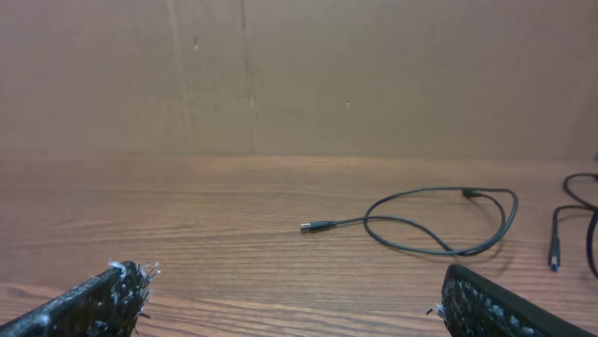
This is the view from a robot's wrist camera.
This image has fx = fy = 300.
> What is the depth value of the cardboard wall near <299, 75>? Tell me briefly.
Looks like 57.6 cm.
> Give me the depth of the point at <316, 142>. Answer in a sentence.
It's about 62.6 cm away.
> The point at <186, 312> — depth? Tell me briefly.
Depth: 29.9 cm.
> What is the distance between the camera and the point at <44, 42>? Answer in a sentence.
That's 60.9 cm.
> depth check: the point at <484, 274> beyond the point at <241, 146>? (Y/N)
N.
